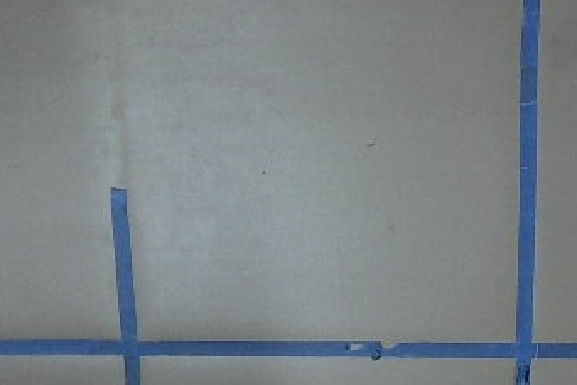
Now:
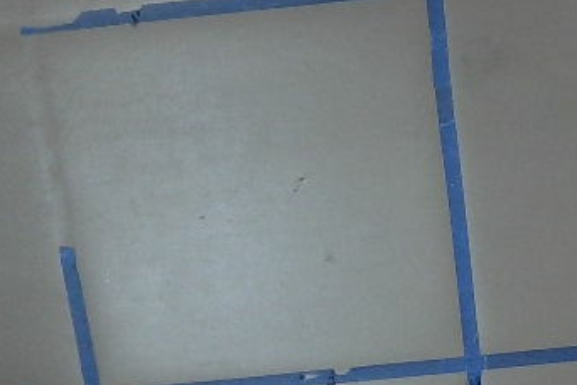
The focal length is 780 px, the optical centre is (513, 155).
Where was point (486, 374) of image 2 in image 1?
[535, 362]
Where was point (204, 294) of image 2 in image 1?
[257, 252]
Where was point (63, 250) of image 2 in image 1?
[114, 191]
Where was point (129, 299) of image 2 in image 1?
[177, 249]
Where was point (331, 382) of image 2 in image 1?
[376, 355]
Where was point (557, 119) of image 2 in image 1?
out of view
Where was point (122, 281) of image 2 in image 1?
[172, 229]
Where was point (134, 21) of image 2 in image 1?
out of view
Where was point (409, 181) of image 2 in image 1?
[482, 158]
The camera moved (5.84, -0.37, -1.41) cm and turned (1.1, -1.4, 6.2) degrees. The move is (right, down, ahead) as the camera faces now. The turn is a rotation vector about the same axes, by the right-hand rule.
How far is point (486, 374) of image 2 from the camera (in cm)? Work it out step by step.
Match in image 1: (535, 362)
Lens distortion: small
With the camera's turn undone = (535, 362) rotated by (-1.1, 1.4, -6.2) degrees = (577, 374)
Shift in x = 577 - 486 = 91 px
Pixels from centre = 577 - 513 = 64 px
Depth = (focal length * move right - pixels from centre * move ahead) / shift = (780 * 5.84 - 64 * (-1.41)) / 91 = (4555.2 - (-90.24)) / 91 = 4645.44 / 91 = 51.0 cm
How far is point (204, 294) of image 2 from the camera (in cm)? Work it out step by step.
Match in image 1: (257, 252)
Lens distortion: small
With the camera's turn undone = (257, 252) rotated by (-1.1, 1.4, -6.2) degrees = (290, 292)
Shift in x = 290 - 204 = 86 px
Pixels from centre = 290 - 513 = -223 px
Depth = (focal length * move right - pixels from centre * move ahead) / shift = (780 * 5.84 - (-223) * (-1.41)) / 86 = (4555.2 - 314.43) / 86 = 4240.77 / 86 = 49.3 cm
